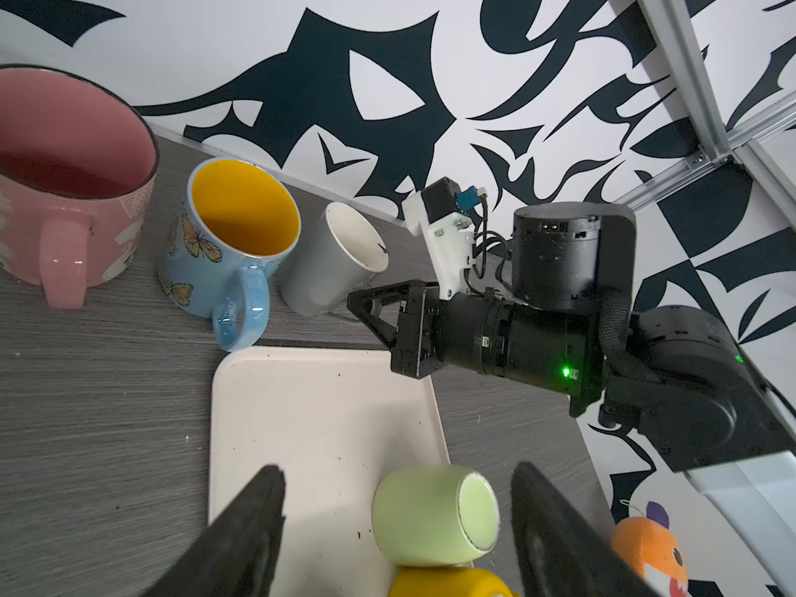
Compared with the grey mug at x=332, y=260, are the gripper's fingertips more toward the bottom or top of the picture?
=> bottom
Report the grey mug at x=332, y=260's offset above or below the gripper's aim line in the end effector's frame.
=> down: 2.9 centimeters
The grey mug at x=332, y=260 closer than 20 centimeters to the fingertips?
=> no
